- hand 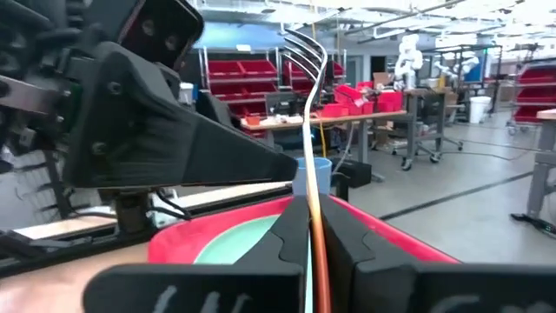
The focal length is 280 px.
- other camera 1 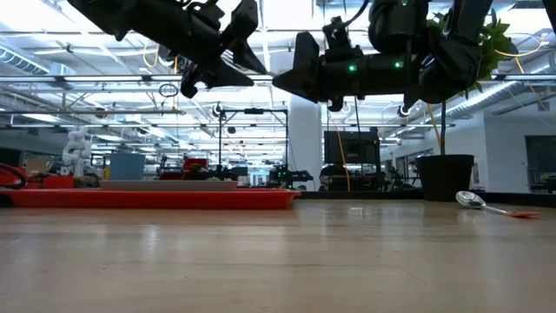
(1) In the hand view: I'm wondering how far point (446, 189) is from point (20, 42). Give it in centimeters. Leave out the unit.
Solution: 318
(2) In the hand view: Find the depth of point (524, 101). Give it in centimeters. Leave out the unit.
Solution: 424
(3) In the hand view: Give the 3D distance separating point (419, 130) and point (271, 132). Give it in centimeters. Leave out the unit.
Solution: 191
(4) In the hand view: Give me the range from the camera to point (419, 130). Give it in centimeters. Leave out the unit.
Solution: 345
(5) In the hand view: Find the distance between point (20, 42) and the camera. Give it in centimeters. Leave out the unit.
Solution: 11
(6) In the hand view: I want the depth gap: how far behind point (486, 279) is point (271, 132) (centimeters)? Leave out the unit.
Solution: 279
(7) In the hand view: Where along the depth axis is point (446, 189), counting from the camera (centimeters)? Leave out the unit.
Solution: 274
